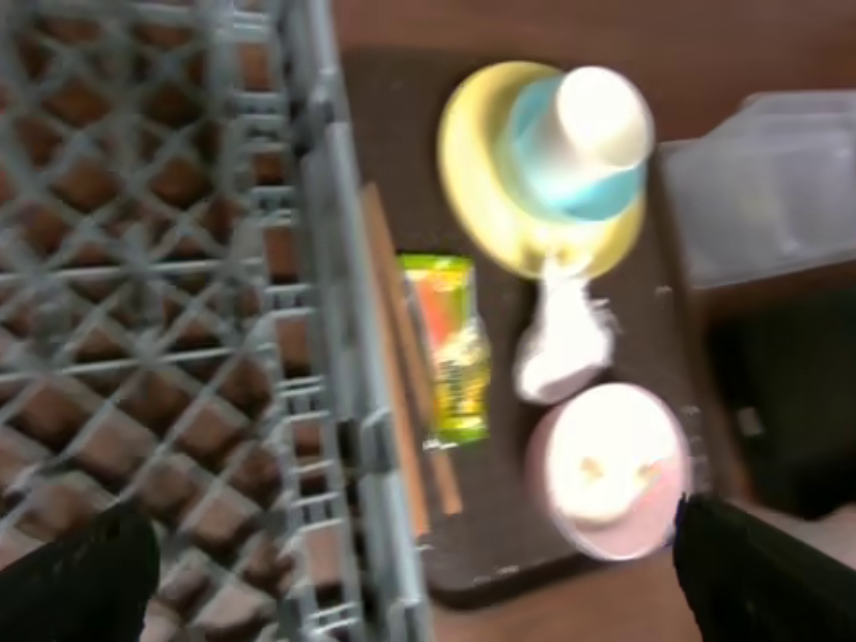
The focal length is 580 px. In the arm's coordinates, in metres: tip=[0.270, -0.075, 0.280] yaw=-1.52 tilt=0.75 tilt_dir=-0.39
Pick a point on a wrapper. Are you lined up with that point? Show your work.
Wrapper: pixel (441, 343)
Where the gripper would land if it went straight down: (233, 466)
Offset right in the picture ≈ 0.138 m
Offset up in the picture ≈ 0.086 m
Picture right, in the arm's axes = (cos(yaw), sin(yaw)) = (cos(-1.52), sin(-1.52)) = (0.051, -0.999)
Picture up, in the arm's axes = (-sin(yaw), cos(yaw)) = (0.999, 0.051)
Move = offset right · picture right + offset up · picture up = 0.138 · (0.051, -0.999) + 0.086 · (0.999, 0.051) = (0.093, -0.133) m
New position = tip + move = (0.270, -0.075) + (0.093, -0.133) = (0.363, -0.208) m
Distance to move = √(0.093² + (-0.133)²) = 0.162 m
Lined up (within 0.02 m)? 0.162 ≥ 0.02, so no
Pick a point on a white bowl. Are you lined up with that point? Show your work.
White bowl: pixel (609, 468)
Where the gripper would land if it went straight down: (233, 466)
Offset right in the picture ≈ 0.274 m
Offset up in the picture ≈ -0.001 m
Picture right, in the arm's axes = (cos(yaw), sin(yaw)) = (cos(-1.52), sin(-1.52)) = (0.051, -0.999)
Picture up, in the arm's axes = (-sin(yaw), cos(yaw)) = (0.999, 0.051)
Move = offset right · picture right + offset up · picture up = 0.274 · (0.051, -0.999) + (-0.001) · (0.999, 0.051) = (0.013, -0.274) m
New position = tip + move = (0.270, -0.075) + (0.013, -0.274) = (0.283, -0.349) m
Distance to move = √(0.013² + (-0.274)²) = 0.274 m
Lined up (within 0.02 m)? 0.274 ≥ 0.02, so no
